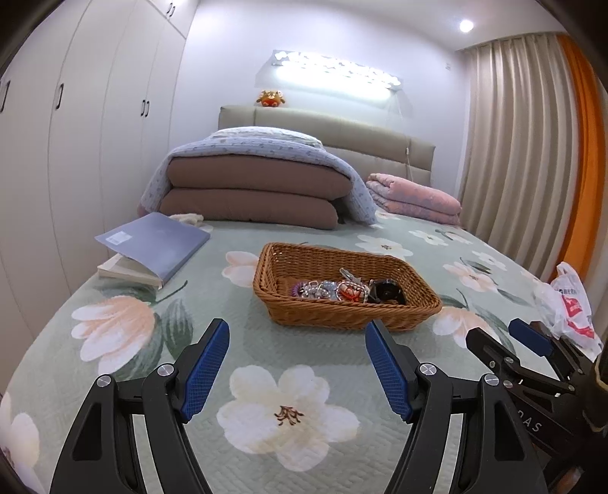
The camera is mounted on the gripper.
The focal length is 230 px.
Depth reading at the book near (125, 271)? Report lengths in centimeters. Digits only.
35.4

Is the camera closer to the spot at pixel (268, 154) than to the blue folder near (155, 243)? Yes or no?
no

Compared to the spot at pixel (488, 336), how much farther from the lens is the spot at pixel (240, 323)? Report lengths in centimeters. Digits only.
19.6

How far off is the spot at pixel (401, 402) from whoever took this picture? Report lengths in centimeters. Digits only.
6.5

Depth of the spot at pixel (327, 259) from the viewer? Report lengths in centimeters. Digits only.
44.1

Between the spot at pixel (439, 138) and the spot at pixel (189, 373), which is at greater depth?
spot at pixel (439, 138)

